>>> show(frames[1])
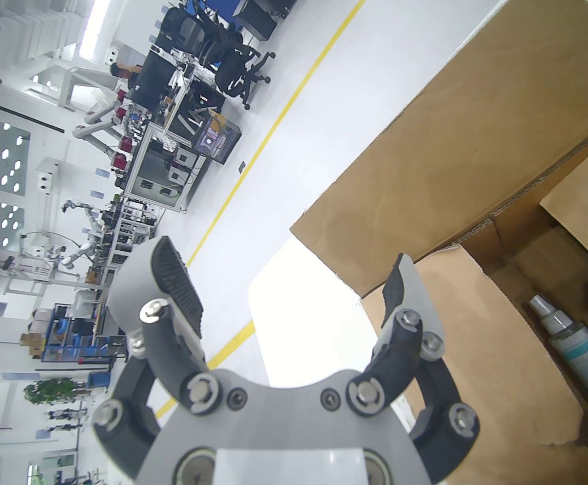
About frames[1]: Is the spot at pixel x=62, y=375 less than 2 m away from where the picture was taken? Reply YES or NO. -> NO
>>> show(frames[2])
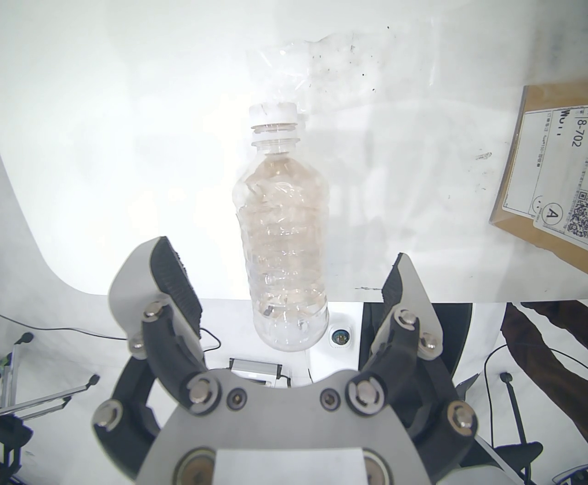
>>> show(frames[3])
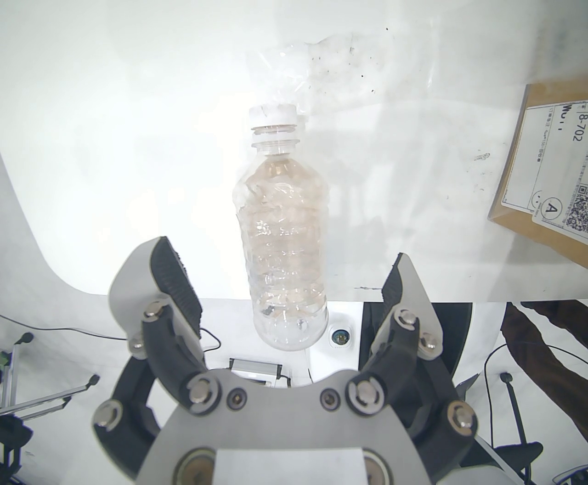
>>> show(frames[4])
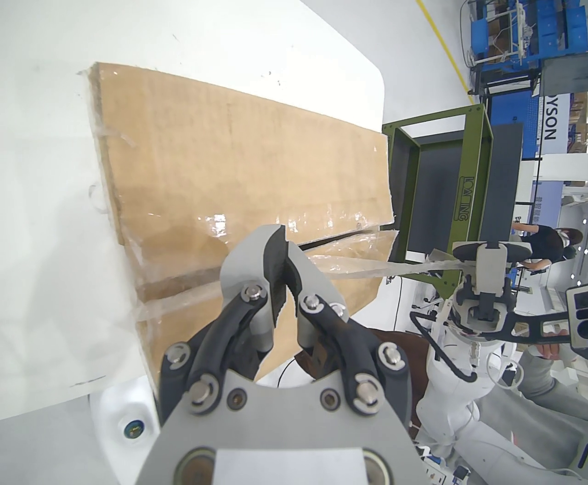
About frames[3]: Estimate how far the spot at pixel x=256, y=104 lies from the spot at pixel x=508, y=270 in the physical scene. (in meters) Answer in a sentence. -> The distance is about 0.29 m.
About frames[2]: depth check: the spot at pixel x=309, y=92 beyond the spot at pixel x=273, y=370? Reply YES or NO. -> NO
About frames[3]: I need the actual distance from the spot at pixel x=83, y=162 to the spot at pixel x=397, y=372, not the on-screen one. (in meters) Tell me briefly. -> Close to 0.27 m.
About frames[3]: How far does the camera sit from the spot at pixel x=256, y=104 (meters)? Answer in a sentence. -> Its depth is about 0.16 m.
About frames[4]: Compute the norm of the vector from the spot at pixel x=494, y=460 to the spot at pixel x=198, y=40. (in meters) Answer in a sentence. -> That's roughly 0.85 m.
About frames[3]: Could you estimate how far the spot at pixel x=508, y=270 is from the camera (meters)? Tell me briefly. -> 0.21 m.
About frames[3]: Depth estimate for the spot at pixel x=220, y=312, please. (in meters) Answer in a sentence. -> The camera is 1.02 m from the spot at pixel x=220, y=312.
